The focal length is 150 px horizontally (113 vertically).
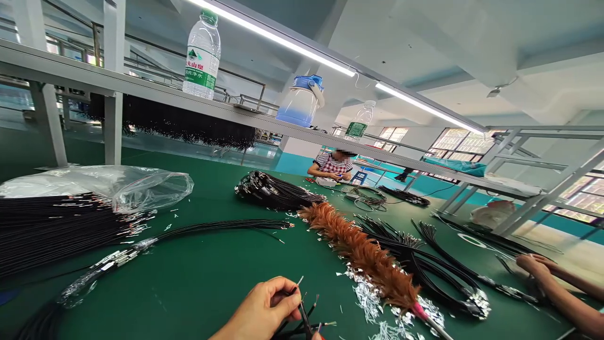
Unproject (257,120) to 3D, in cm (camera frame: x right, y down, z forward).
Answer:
(-10.4, -16.9, 37.9)

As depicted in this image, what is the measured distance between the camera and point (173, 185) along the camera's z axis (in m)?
0.615

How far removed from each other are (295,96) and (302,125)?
0.111 m

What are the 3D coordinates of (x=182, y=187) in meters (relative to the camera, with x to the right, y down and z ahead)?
(-0.493, 0.100, 0.633)

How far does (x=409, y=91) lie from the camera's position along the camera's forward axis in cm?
97.0

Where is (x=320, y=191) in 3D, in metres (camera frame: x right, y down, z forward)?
(0.161, 0.208, 1.053)

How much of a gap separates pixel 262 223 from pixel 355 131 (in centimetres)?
52.0

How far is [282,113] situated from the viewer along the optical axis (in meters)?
0.452

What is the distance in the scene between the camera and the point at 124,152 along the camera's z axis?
0.819m

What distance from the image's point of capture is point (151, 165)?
93.2cm

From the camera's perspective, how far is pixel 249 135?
1887mm

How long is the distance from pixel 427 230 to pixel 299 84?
1.211 metres

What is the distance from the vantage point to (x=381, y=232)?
689 mm

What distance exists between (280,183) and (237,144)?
1.432 metres

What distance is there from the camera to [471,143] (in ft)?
23.398

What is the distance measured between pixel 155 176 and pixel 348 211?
892mm

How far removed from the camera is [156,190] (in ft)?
1.796
